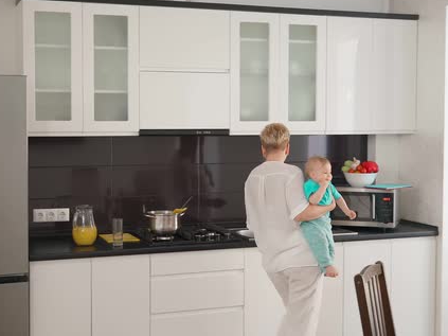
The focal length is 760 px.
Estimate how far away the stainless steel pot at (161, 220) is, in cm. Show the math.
Edges: (143, 214), (184, 213)
Actual size ≈ 22.7 cm
Apparent size = sqrt((184 - 143)^2 + (214 - 213)^2) = 41 px
Depth = focal length * actual size / apparent size = 760 * 22.7 / 41 = 420.8 cm
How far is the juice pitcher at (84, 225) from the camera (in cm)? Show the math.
Edges: (84, 204), (84, 246)
Actual size ≈ 22.4 cm
Apparent size = 246 - 204 = 42 px
Depth = focal length * actual size / apparent size = 760 * 22.4 / 42 = 405.3 cm
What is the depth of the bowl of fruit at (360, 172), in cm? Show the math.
Edges: (341, 170), (379, 170)
Actual size ≈ 23.4 cm
Apparent size = 379 - 341 = 38 px
Depth = focal length * actual size / apparent size = 760 * 23.4 / 38 = 468.0 cm
